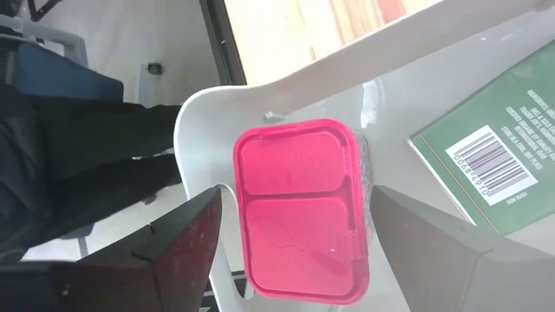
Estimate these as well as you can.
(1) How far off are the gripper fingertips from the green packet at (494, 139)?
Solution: 8.6 centimeters
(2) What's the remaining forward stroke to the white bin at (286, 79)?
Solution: 4.3 centimeters
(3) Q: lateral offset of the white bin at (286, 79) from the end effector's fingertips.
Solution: left by 0.5 centimeters
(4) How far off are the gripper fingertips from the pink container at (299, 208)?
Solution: 0.7 centimeters
